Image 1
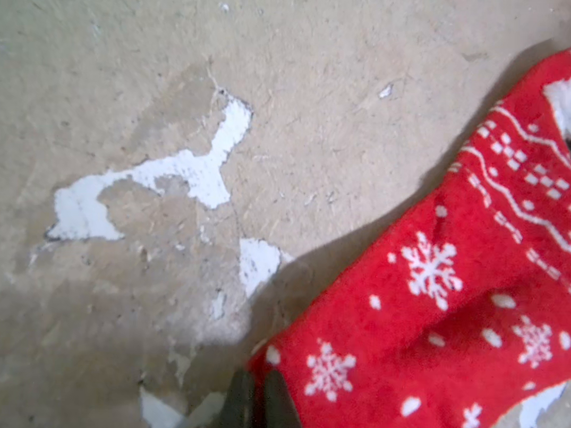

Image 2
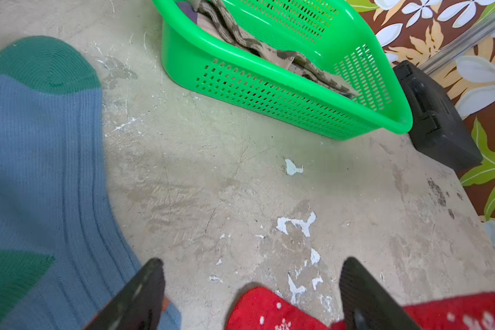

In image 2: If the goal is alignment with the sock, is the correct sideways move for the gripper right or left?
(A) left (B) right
(A)
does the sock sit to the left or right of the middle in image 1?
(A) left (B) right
(B)
